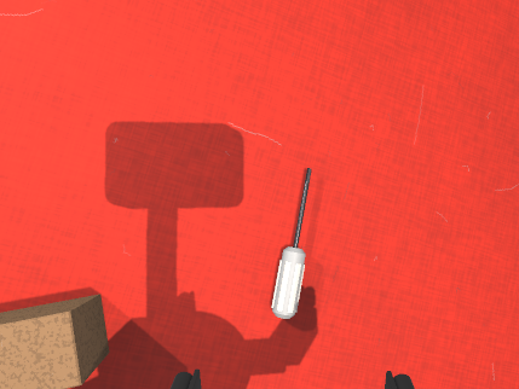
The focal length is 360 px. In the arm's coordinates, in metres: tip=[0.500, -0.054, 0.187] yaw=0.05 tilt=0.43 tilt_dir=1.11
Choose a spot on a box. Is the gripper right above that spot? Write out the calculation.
Box: at (1, 358)
Spot straight below the gripper: (255, 312)
Gap right in the picture ≈ -0.127 m
Gap up in the picture ≈ -0.006 m
Picture right, in the arm's axes = (cos(yaw), sin(yaw)) = (cos(0.05), sin(0.05)) = (0.999, 0.050)
Picture up, in the arm's axes = (-sin(yaw), cos(yaw)) = (-0.050, 0.999)
Move = gap right * picture right + gap up * picture up = -0.127 * (0.999, 0.050) + (-0.006) * (-0.050, 0.999) = (-0.127, -0.012) m
New position = tip + move = (0.500, -0.054) + (-0.127, -0.012) = (0.373, -0.066) m
Length of the move = sqrt((-0.127)^2 + (-0.012)^2) = 0.128 m
Lined up (within 0.02 m)? 0.128 >= 0.02, so no
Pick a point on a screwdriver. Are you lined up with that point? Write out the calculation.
Screwdriver: at (290, 270)
Spot straight below the gripper: (255, 312)
Gap right in the picture ≈ 0.021 m
Gap up in the picture ≈ 0.031 m
Picture right, in the arm's axes = (cos(yaw), sin(yaw)) = (cos(0.05), sin(0.05)) = (0.999, 0.050)
Picture up, in the arm's axes = (-sin(yaw), cos(yaw)) = (-0.050, 0.999)
Move = gap right * picture right + gap up * picture up = 0.021 * (0.999, 0.050) + 0.031 * (-0.050, 0.999) = (0.019, 0.032) m
New position = tip + move = (0.500, -0.054) + (0.019, 0.032) = (0.519, -0.022) m
Length of the move = sqrt(0.019^2 + 0.032^2) = 0.037 m
Lined up (within 0.02 m)? 0.037 >= 0.02, so no
